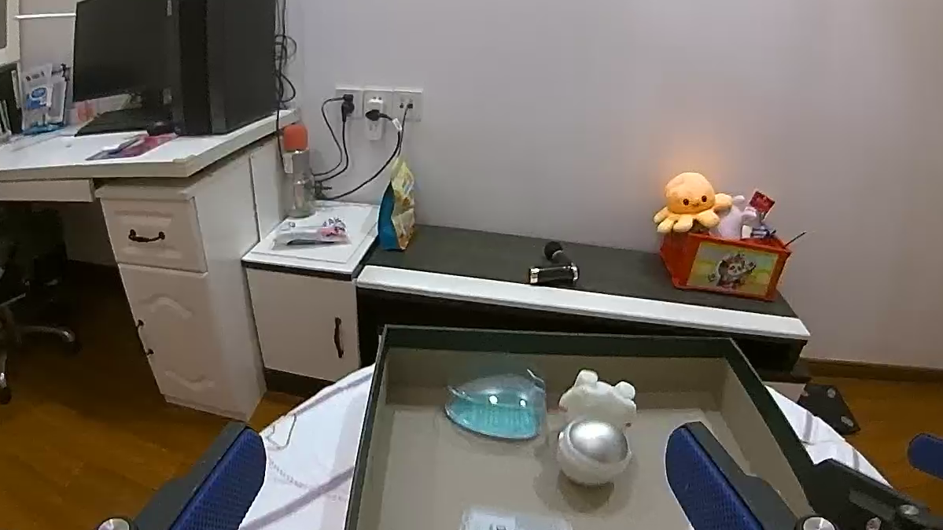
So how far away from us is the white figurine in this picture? 11.7 inches.
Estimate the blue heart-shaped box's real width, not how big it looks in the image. 1.8 inches.
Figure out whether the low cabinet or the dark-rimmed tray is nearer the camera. The dark-rimmed tray.
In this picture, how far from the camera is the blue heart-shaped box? 13.0 inches.
